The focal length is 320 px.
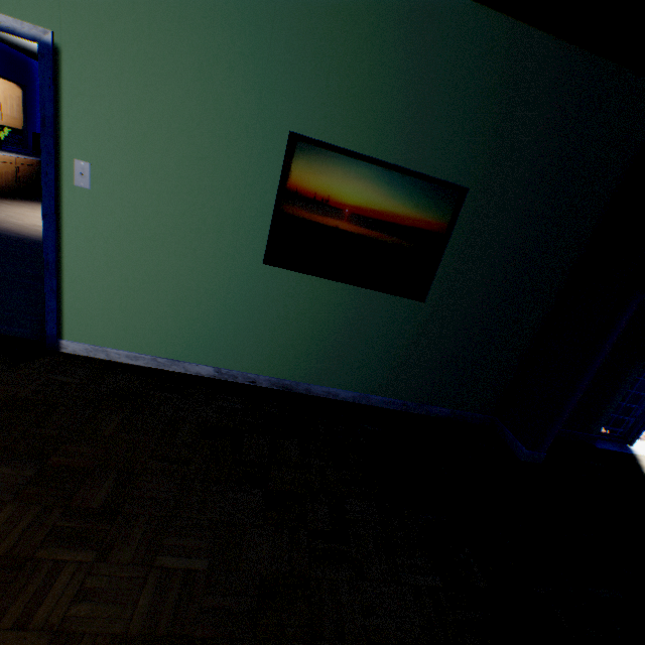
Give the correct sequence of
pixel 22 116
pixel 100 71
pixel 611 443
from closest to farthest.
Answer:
pixel 100 71, pixel 611 443, pixel 22 116

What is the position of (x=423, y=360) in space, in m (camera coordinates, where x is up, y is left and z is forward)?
(-0.37, -0.99, 3.15)

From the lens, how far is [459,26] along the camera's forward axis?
7.24 feet

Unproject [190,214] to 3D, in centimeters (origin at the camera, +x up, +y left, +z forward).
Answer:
(83, 101, 248)

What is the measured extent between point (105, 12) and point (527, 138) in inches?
119

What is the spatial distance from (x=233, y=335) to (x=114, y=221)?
1.25 m

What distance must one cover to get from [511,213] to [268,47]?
222cm

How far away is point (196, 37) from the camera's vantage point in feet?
6.88

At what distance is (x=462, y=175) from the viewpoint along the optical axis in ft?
8.40

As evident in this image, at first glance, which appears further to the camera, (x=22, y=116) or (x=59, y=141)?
(x=22, y=116)

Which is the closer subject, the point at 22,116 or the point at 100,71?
the point at 100,71

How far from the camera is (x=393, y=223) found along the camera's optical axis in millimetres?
2639

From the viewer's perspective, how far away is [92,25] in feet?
6.66

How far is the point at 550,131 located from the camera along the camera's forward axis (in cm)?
250

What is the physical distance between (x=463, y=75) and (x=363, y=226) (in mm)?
1239

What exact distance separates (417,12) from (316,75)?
0.77 metres

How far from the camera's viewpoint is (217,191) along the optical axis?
2439mm

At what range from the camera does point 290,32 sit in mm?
2135

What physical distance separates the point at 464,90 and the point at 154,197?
2407 mm

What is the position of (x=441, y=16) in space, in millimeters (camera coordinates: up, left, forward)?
(2065, -806, 2178)

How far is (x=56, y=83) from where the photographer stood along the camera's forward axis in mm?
2117

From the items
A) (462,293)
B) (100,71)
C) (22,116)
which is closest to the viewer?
(100,71)

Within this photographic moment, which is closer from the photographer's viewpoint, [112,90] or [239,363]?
[112,90]
